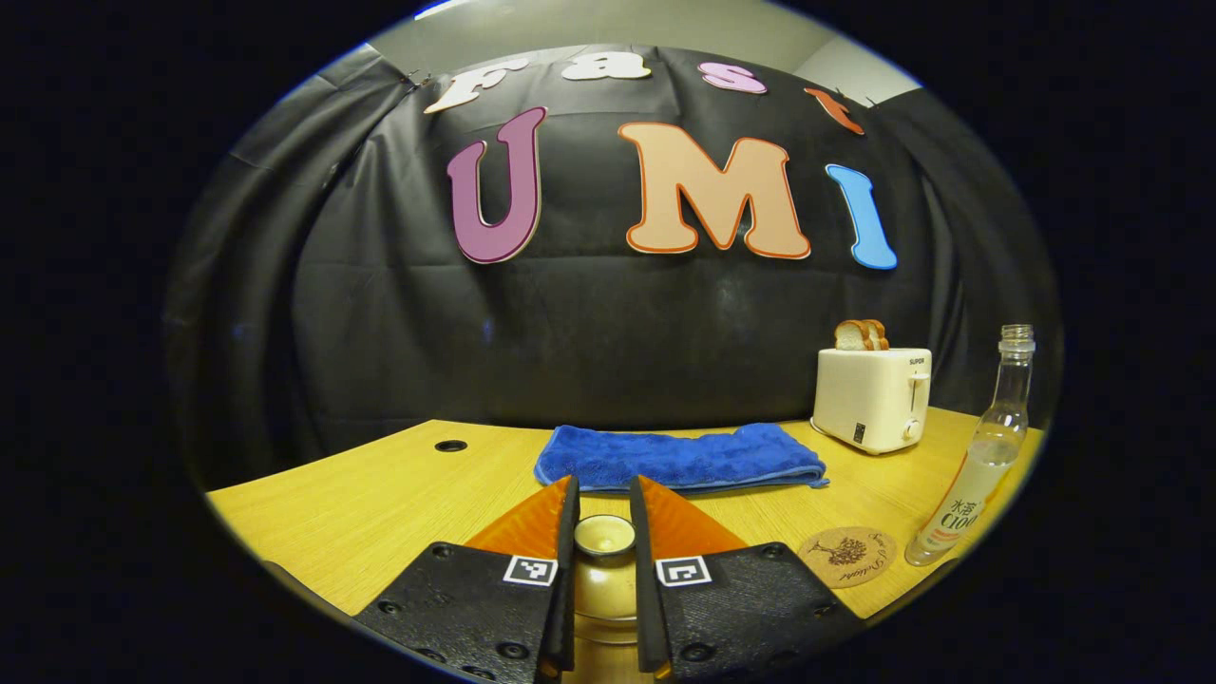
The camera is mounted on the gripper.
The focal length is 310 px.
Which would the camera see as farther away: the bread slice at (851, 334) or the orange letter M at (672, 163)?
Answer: The orange letter M.
